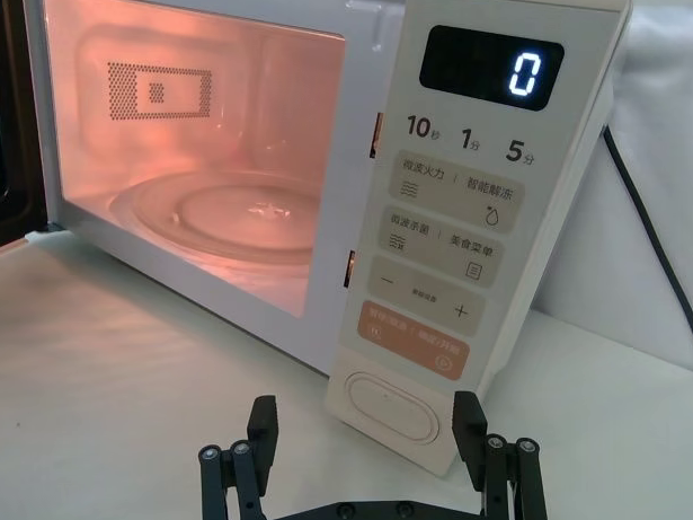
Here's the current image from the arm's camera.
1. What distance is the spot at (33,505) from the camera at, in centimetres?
Depth: 20.3 cm.
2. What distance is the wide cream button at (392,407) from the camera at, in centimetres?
Depth: 24.5 cm.
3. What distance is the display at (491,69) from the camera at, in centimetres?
Depth: 17.3 cm.
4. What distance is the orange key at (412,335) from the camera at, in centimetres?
Depth: 22.5 cm.
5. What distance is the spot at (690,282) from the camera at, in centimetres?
Depth: 40.9 cm.
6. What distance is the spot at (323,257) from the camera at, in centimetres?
Depth: 24.2 cm.
